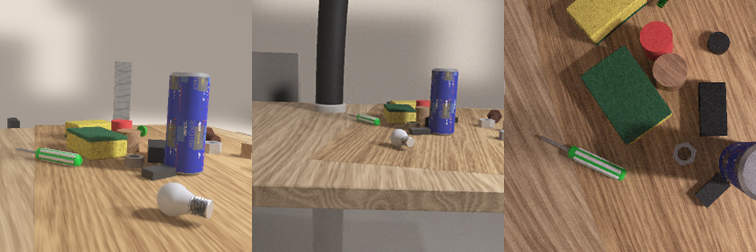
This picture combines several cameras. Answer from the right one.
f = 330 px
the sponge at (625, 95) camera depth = 37.9 cm
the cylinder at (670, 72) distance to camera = 37.3 cm
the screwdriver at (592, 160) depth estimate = 39.8 cm
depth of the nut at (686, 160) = 38.6 cm
